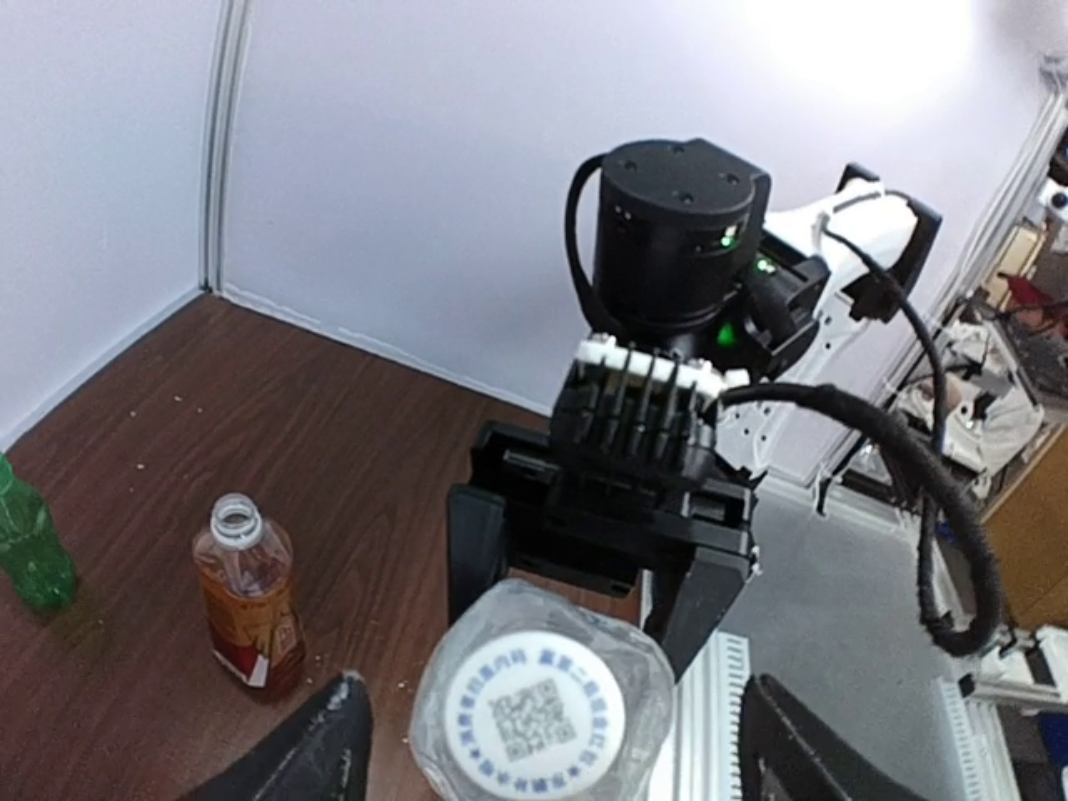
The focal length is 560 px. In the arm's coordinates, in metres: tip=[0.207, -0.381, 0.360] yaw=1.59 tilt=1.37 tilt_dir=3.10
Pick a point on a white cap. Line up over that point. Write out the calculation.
White cap: at (536, 713)
Spot straight below the gripper: (555, 709)
Gap right in the image ≈ -0.006 m
Gap up in the image ≈ -0.007 m
Image right, in the arm's axes = (cos(yaw), sin(yaw)) = (cos(1.59), sin(1.59)) = (-0.019, 1.000)
Image up, in the arm's axes = (-sin(yaw), cos(yaw)) = (-1.000, -0.019)
Move = gap right × image right + gap up × image up = -0.006 × (-0.019, 1.000) + (-0.007) × (-1.000, -0.019) = (0.007, -0.006) m
New position = tip + move = (0.207, -0.381) + (0.007, -0.006) = (0.214, -0.387) m
Length of the move = √(0.007² + (-0.006)²) = 0.009 m
Already lined up (within 0.02 m)? 0.009 < 0.02, so yes
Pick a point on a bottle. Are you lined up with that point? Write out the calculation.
Bottle: at (242, 551)
Spot straight below the gripper: (555, 709)
Gap right in the image ≈ -0.135 m
Gap up in the image ≈ 0.143 m
Image right, in the arm's axes = (cos(yaw), sin(yaw)) = (cos(1.59), sin(1.59)) = (-0.019, 1.000)
Image up, in the arm's axes = (-sin(yaw), cos(yaw)) = (-1.000, -0.019)
Move = gap right × image right + gap up × image up = -0.135 × (-0.019, 1.000) + 0.143 × (-1.000, -0.019) = (-0.140, -0.138) m
New position = tip + move = (0.207, -0.381) + (-0.140, -0.138) = (0.067, -0.519) m
Length of the move = √((-0.140)² + (-0.138)²) = 0.197 m
Lined up (within 0.02 m)? 0.197 ≥ 0.02, so no
